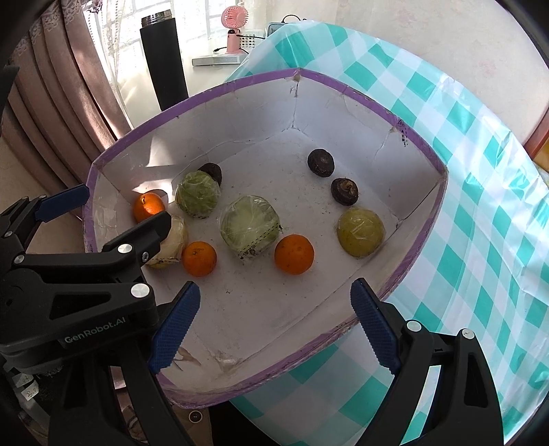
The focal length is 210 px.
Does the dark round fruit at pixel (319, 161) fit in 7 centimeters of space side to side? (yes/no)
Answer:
yes
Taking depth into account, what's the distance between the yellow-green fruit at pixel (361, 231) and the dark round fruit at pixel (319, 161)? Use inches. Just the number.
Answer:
4.4
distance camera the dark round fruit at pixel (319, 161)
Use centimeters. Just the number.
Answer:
27.6
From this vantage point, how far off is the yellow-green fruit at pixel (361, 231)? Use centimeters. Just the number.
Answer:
22.6
